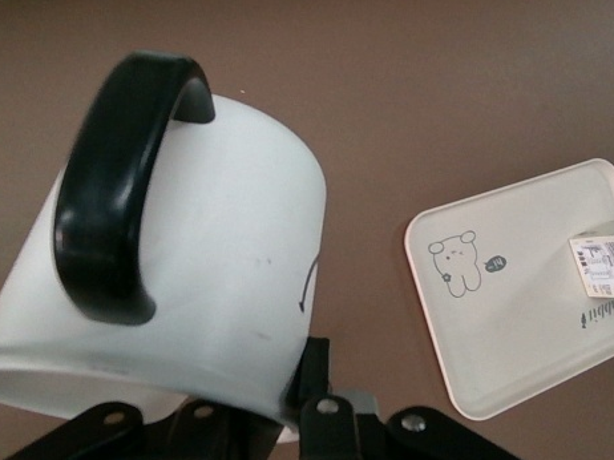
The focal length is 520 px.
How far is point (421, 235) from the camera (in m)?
0.543
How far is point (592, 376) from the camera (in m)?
0.578
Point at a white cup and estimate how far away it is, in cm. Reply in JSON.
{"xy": [210, 318], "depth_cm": 12.1}
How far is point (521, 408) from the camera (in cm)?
54.4
